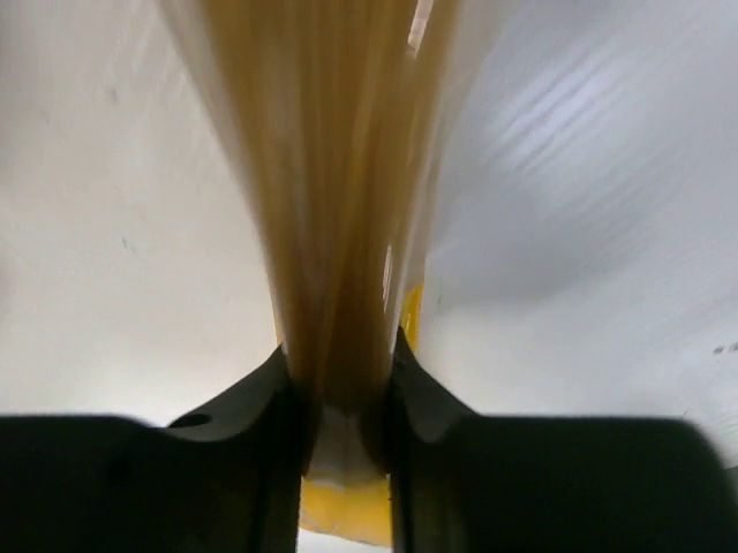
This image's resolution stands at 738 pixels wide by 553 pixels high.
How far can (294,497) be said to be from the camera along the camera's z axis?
101 millimetres

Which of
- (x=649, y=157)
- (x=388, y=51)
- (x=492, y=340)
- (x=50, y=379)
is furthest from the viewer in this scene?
(x=50, y=379)

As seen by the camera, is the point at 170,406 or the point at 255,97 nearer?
the point at 255,97

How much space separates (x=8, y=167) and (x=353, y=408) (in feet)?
0.39

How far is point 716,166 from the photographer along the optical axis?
0.377 feet

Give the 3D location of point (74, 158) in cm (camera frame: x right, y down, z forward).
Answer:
(-8.3, -3.4, 12.6)

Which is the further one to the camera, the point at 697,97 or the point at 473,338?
the point at 473,338

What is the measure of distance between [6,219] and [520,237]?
0.521 ft

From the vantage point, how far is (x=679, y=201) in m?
0.12

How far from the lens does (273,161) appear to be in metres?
0.11

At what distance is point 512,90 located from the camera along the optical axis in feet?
0.35

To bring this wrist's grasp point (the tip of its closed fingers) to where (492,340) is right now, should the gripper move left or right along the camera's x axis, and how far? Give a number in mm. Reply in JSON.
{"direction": "right", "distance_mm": 50}

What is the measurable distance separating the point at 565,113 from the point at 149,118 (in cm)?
10.5

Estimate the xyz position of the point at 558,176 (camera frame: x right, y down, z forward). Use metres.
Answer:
(0.050, -0.028, 0.120)

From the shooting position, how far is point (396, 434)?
90mm

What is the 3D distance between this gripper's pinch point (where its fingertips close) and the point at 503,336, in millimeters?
55

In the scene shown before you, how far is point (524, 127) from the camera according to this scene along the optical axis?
0.367 ft

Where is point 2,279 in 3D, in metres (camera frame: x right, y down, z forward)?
(-0.129, 0.000, 0.158)

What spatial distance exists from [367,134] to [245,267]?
6.7 cm

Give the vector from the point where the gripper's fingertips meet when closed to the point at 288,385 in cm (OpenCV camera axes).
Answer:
(-1.1, 0.6, -5.3)

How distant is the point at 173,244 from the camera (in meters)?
0.14

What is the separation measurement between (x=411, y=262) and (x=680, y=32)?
0.09m

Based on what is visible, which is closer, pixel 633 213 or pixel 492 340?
pixel 633 213

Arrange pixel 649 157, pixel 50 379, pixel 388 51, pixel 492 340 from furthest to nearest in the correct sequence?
pixel 50 379, pixel 492 340, pixel 649 157, pixel 388 51

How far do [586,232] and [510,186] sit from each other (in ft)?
0.09

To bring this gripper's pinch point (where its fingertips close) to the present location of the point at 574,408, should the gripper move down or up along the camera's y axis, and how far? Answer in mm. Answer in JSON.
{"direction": "down", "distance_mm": 36}

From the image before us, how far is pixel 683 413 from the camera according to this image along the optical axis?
0.18 metres
